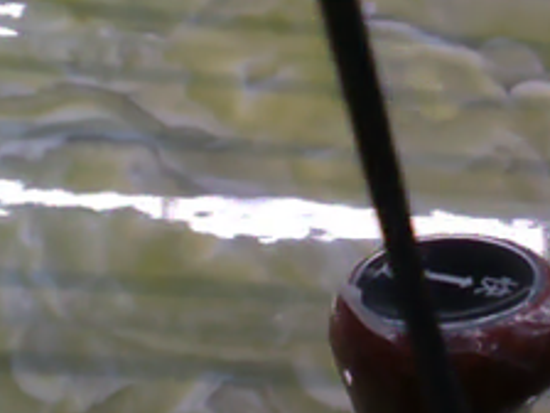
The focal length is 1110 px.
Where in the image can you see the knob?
[455,328]

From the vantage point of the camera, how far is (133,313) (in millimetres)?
487

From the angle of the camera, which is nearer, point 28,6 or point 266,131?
point 266,131

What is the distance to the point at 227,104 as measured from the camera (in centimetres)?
55.2

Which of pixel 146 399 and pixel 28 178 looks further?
pixel 28 178

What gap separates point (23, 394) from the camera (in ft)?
1.535

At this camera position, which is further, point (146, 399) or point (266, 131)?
point (266, 131)

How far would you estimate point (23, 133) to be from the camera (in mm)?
546

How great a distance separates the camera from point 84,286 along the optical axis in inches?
19.54

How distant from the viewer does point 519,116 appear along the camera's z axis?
1.776ft

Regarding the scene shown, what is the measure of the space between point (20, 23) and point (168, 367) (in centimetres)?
21.1

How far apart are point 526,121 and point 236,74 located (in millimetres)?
145

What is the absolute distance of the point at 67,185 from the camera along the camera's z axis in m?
0.527

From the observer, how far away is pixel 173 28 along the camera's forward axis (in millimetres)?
583

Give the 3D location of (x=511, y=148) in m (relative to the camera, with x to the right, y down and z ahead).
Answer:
(0.114, -0.028, 0.529)

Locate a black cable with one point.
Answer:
[364,146]

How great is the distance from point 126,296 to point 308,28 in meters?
0.176

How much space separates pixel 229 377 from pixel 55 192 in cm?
12.4

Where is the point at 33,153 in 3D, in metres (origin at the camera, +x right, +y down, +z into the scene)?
(-0.109, -0.024, 0.539)
